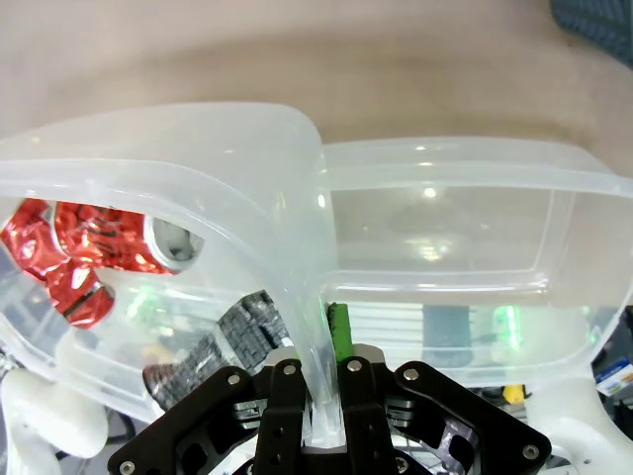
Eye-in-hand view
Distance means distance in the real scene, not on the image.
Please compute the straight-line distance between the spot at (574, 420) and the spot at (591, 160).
approx. 0.316 m
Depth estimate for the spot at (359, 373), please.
approx. 0.112 m
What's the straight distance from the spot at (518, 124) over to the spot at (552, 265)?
approx. 0.156 m
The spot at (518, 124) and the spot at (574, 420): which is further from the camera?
the spot at (574, 420)
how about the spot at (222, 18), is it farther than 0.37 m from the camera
no
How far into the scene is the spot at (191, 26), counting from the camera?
approx. 0.233 m
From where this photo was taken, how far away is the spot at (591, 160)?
approx. 0.226 m
